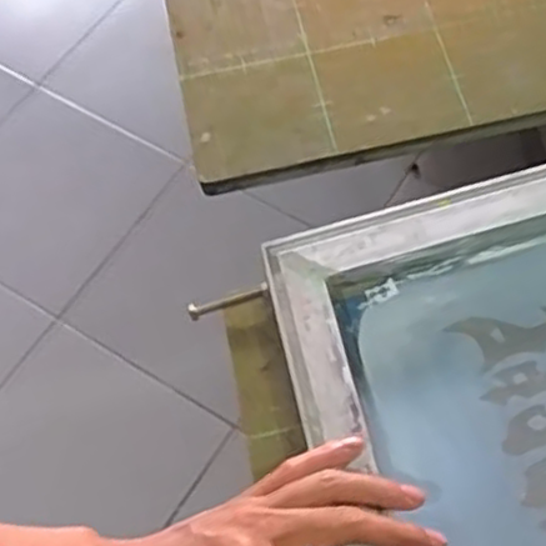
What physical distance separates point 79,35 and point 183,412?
876 mm

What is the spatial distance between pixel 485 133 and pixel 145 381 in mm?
1088

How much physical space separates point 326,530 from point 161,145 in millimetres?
1373

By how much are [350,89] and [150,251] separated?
104.8cm

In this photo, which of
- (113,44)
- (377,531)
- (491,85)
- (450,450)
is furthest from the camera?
(113,44)

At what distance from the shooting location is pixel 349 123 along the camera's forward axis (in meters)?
0.603

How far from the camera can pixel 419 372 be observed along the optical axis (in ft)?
1.666

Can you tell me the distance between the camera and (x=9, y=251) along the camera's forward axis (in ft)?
5.598

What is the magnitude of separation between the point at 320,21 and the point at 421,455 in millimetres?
349

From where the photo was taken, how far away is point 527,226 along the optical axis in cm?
53.1

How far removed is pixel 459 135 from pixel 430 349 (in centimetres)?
17.2

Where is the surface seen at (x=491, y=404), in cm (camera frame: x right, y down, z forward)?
(13.2, 7.9, 49.1)

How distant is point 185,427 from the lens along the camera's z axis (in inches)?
60.75

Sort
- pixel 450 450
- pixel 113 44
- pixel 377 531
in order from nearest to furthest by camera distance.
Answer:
1. pixel 377 531
2. pixel 450 450
3. pixel 113 44

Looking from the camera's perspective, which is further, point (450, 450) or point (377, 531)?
point (450, 450)

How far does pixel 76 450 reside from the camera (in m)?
1.553

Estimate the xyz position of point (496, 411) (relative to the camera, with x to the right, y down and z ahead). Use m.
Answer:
(0.134, 0.083, 0.489)

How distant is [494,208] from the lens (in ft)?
1.704

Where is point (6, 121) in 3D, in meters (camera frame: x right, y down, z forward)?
(-0.551, -0.319, 1.821)

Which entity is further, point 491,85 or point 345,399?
point 491,85

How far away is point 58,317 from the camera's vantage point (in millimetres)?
1610

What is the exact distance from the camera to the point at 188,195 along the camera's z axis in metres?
1.657
